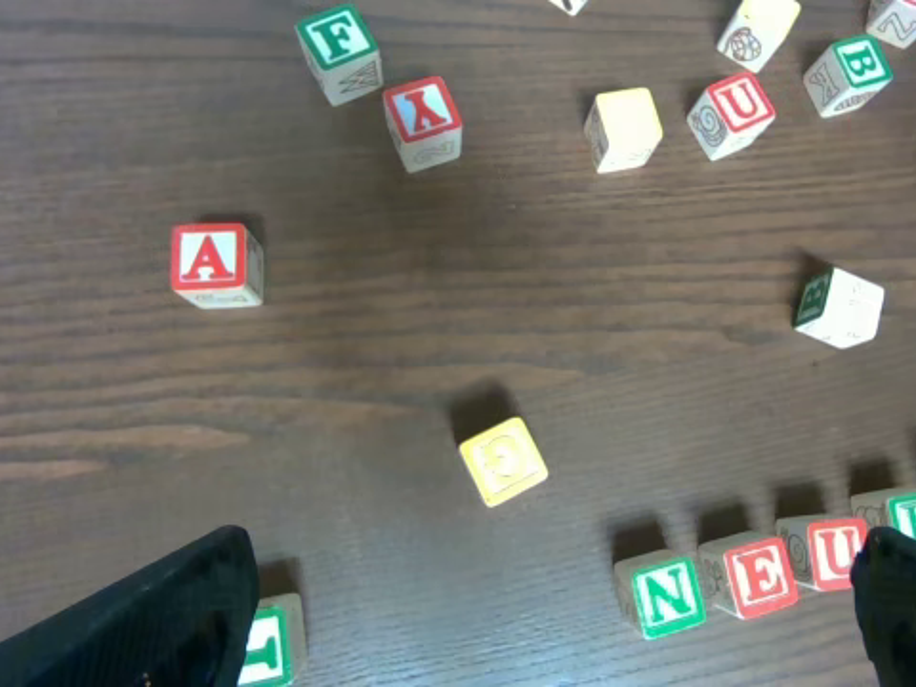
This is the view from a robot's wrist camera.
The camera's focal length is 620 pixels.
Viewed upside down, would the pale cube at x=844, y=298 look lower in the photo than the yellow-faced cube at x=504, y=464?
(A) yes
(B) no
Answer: (A) yes
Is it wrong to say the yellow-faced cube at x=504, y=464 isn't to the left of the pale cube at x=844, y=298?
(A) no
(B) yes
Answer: (B) yes
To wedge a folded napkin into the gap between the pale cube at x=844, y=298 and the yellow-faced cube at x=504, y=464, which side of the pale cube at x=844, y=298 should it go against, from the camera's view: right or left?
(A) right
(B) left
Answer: (B) left
